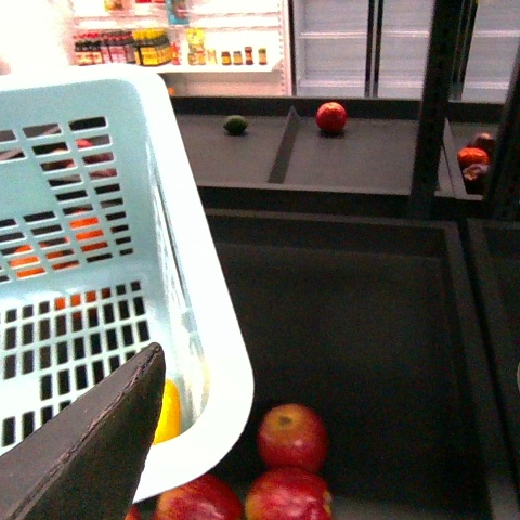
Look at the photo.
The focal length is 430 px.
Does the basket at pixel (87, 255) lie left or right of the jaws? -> left
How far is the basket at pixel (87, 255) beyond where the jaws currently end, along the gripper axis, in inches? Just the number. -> 10.6
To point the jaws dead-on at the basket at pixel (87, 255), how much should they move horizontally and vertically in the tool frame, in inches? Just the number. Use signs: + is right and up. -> [-8.3, -4.7]
